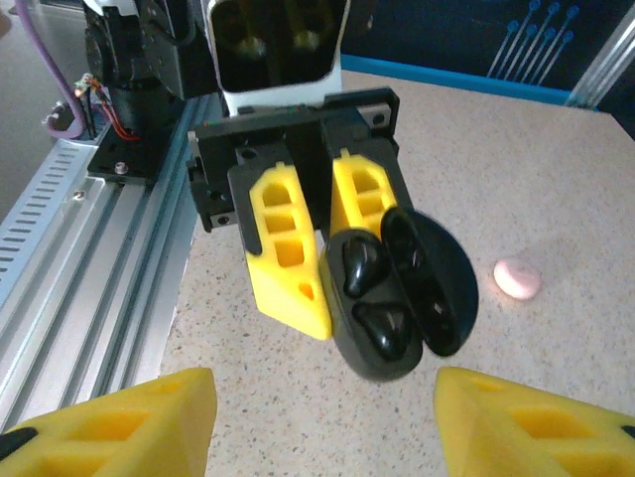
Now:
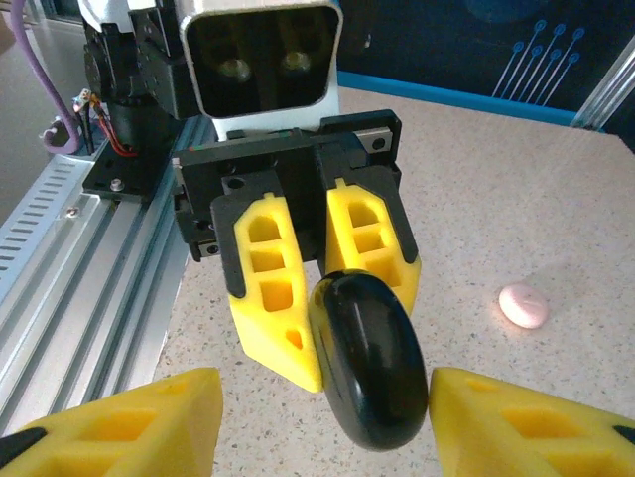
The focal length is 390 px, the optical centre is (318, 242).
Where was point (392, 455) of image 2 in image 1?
[393, 417]
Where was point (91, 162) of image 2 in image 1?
[94, 146]
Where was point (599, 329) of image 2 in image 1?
[590, 300]
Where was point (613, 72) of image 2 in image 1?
[607, 49]
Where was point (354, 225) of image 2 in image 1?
[358, 191]
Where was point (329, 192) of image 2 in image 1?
[335, 161]
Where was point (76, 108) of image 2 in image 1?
[78, 93]
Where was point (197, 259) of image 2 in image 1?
[208, 230]
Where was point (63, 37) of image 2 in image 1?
[59, 22]
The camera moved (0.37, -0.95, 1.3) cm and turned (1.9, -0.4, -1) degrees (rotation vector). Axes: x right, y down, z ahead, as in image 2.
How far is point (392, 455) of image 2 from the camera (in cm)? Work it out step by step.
In image 1: (393, 417)
Lens distortion: small
With the camera's turn undone = (393, 417) rotated by (-1.9, 0.4, 1) degrees = (394, 434)
Disparity in y = 434 - 455 = -21 px
Pixels from centre = 434 - 242 = 192 px
Depth = (focal length * move down - pixels from centre * move ahead) / disparity = (390 * (-0.95) - 192 * 1.3) / (-21) = (-370.5 - 249.6) / (-21) = -620.1 / (-21) = 29.5 cm
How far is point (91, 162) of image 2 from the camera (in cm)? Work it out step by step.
In image 1: (94, 146)
Lens distortion: small
With the camera's turn undone = (94, 146) rotated by (-1.9, 0.4, 1) degrees = (101, 156)
Disparity in x = 101 - 91 = 10 px
Pixels from centre = 101 - 318 = -217 px
Depth = (focal length * move right - pixels from centre * move ahead) / disparity = (390 * 0.37 - (-217) * 1.3) / 10 = (144.3 - (-282.1)) / 10 = 426.4 / 10 = 42.6 cm
